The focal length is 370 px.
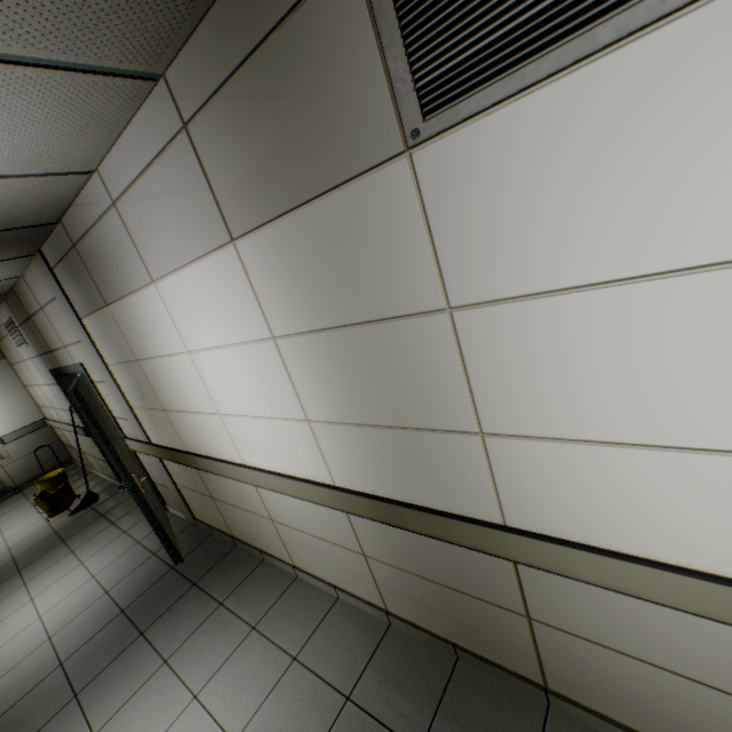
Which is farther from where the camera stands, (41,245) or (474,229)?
(41,245)

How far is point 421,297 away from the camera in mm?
1289

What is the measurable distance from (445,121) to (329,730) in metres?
2.94

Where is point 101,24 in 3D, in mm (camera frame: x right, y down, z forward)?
(-843, -1087, 1165)

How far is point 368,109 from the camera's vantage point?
1.11 metres

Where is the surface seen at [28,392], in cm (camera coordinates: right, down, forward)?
(-723, 57, 782)

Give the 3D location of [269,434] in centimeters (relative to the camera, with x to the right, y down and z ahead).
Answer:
(-63, 44, 238)

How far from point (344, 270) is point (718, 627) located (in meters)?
1.74

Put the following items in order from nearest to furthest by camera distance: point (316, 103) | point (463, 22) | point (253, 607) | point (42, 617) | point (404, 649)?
1. point (463, 22)
2. point (316, 103)
3. point (404, 649)
4. point (253, 607)
5. point (42, 617)

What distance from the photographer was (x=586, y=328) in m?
1.03

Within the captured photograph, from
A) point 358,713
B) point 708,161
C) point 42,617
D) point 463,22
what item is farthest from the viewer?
point 42,617

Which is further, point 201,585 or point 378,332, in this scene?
point 201,585

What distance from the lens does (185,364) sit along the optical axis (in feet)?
8.71

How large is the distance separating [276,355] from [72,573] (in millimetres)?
4509

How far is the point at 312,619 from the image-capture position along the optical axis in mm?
2730

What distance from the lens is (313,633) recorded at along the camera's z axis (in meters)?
2.62

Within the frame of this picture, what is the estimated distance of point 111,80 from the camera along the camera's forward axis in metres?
1.44

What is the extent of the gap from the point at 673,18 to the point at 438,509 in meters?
1.71

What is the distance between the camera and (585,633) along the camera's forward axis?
1529 millimetres

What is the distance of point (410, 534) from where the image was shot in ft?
6.41

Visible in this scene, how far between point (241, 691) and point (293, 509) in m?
1.16

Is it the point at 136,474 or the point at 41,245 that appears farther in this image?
the point at 136,474

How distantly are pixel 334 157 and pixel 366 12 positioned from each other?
0.37m
